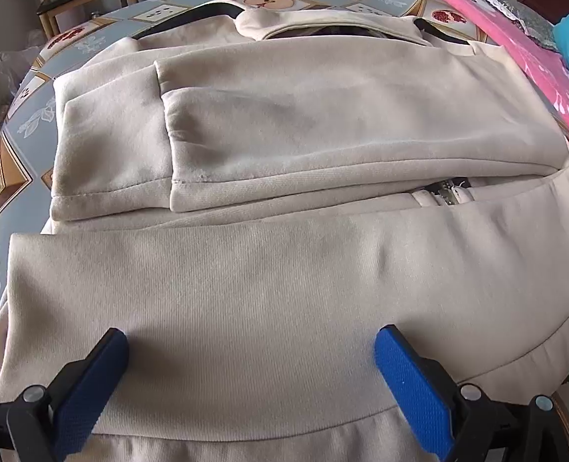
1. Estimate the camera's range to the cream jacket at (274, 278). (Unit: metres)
0.122 metres
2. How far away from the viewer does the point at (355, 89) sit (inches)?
7.9 inches
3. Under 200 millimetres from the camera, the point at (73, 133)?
yes
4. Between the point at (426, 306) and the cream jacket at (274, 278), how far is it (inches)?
2.7 inches
